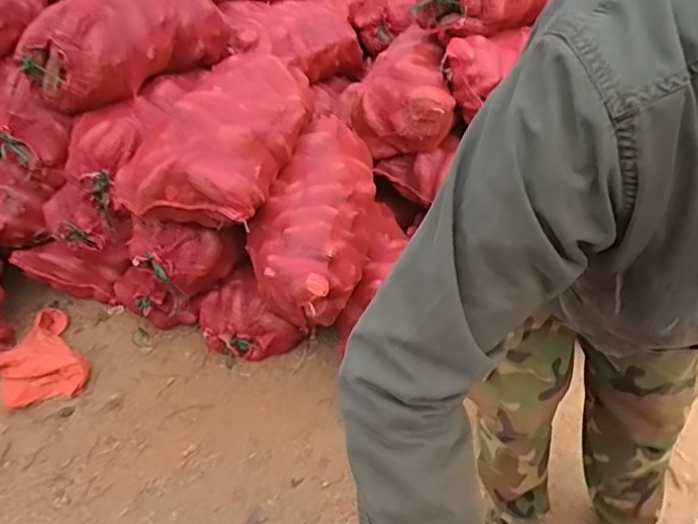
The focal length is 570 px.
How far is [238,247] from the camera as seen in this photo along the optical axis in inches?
60.51

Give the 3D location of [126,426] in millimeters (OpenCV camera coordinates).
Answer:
(-602, 447, 1546)

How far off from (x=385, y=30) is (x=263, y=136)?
48.41 inches

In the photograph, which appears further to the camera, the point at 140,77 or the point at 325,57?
the point at 325,57

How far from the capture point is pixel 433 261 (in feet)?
1.38

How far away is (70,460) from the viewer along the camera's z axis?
1.49 metres

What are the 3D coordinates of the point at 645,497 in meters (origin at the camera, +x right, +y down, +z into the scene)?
(0.591, 0.470, 1.140)

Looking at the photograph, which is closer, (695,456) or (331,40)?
(695,456)

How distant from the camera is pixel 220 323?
1.58 meters

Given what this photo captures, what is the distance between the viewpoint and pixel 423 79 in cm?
162.8

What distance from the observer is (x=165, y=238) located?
146.6cm

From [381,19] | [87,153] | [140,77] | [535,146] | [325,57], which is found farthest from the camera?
[381,19]

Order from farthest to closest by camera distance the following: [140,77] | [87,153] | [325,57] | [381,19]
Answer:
[381,19], [325,57], [140,77], [87,153]

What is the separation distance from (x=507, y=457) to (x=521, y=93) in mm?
866

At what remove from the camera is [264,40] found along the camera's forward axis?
189.6cm

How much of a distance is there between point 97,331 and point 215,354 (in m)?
0.40

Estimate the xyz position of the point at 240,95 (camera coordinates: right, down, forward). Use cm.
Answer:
(-27.8, -42.8, 146.3)

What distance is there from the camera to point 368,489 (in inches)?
18.65

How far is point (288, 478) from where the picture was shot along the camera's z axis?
1.41 meters

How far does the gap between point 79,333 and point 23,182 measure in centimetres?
47.3

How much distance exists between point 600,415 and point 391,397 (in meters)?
0.78

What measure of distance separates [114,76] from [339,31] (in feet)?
3.13

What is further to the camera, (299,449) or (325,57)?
(325,57)
